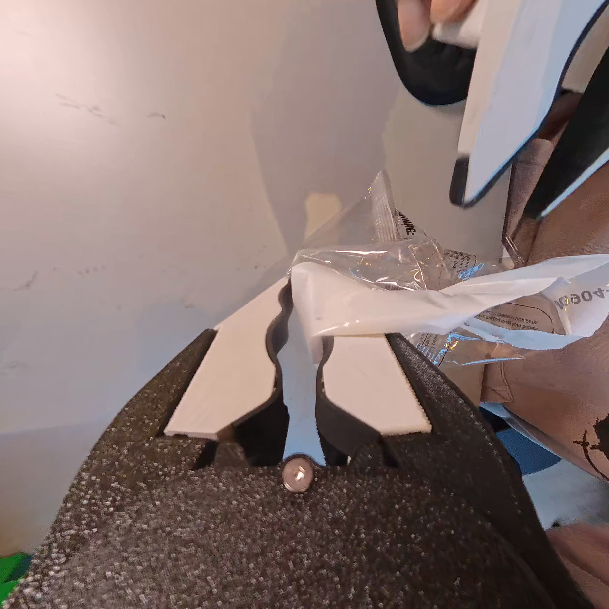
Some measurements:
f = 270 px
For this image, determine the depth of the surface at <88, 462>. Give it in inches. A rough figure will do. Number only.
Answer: 2
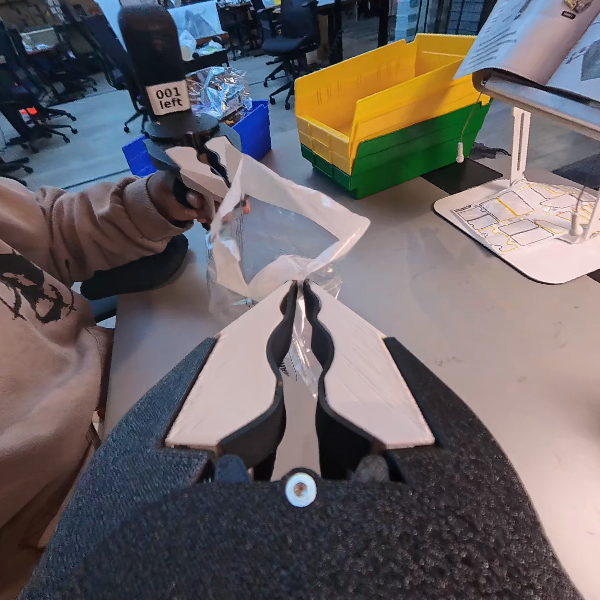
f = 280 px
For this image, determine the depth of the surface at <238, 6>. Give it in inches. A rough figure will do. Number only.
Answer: 203
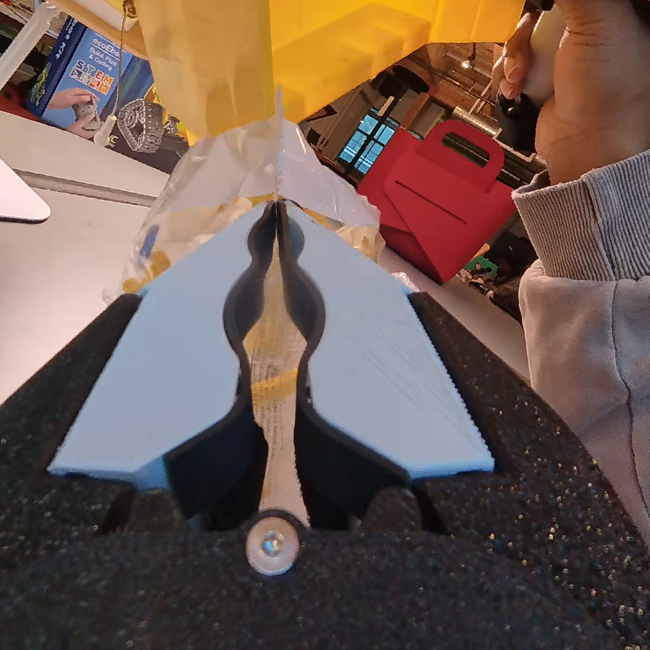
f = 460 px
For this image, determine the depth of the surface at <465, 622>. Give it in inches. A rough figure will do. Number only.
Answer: 2
